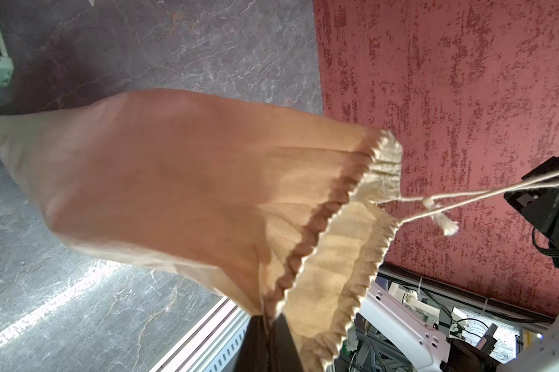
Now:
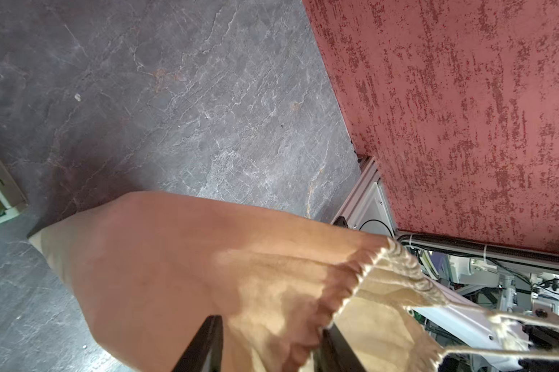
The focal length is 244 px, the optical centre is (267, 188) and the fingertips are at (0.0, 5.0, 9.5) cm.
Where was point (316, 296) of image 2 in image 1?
[336, 175]
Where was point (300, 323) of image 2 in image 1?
[328, 191]
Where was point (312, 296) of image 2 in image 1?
[332, 175]
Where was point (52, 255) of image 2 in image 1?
[8, 145]
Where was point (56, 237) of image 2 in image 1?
[20, 126]
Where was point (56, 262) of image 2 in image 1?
[12, 153]
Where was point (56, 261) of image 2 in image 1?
[12, 151]
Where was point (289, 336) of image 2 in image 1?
[316, 201]
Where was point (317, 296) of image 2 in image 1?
[337, 174]
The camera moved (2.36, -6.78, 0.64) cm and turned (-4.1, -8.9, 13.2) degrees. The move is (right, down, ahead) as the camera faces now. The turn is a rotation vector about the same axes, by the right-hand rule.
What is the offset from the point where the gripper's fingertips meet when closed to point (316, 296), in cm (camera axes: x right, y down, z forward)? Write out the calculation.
Same point in image 1: (336, 175)
Lens distortion: small
Without the rotation = (336, 175) rotated by (4.1, 8.9, -13.2) degrees = (372, 135)
Disparity in y = 135 − 296 = -161 px
Pixels from centre = 135 − 188 = -53 px
Depth = (focal length × move down − pixels from centre × move ahead) / disparity = (244 × (-6.78) − (-53) × 0.64) / (-161) = (-1654.32 − (-33.92)) / (-161) = -1620.4 / (-161) = 10.1 cm
Right of the camera ≈ 2.0 cm
Down from the camera ≈ 4.2 cm
Offset = (right, down, depth) − fingertips = (2.0, 4.2, 10.1) − (0.0, 5.0, 9.5) = (2.0, -0.8, 0.6) cm
Would closing now pinch that exact spot? maybe
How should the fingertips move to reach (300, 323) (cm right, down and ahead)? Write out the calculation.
Same point in image 1: (328, 191)
Lens distortion: small
Without the rotation = (328, 191) rotated by (4.1, 8.9, -13.2) degrees = (367, 154)
Disparity in y = 154 − 323 = -169 px
Pixels from centre = 154 − 188 = -34 px
Depth = (focal length × move down − pixels from centre × move ahead) / disparity = (244 × (-6.78) − (-34) × 0.64) / (-169) = (-1654.32 − (-21.76)) / (-169) = -1632.56 / (-169) = 9.7 cm
Right of the camera ≈ 1.3 cm
Down from the camera ≈ 5.0 cm
Offset = (right, down, depth) − fingertips = (1.3, 5.0, 9.7) − (0.0, 5.0, 9.5) = (1.3, 0.0, 0.2) cm
Would closing now pinch that exact spot? yes
